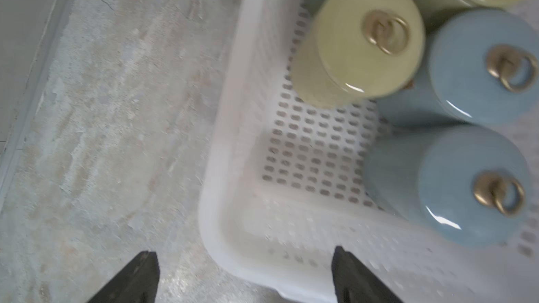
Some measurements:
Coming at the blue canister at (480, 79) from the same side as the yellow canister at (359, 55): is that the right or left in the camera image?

Left.

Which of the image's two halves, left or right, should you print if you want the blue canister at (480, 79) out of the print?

Left.

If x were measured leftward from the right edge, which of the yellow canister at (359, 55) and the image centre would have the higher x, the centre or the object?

The centre.

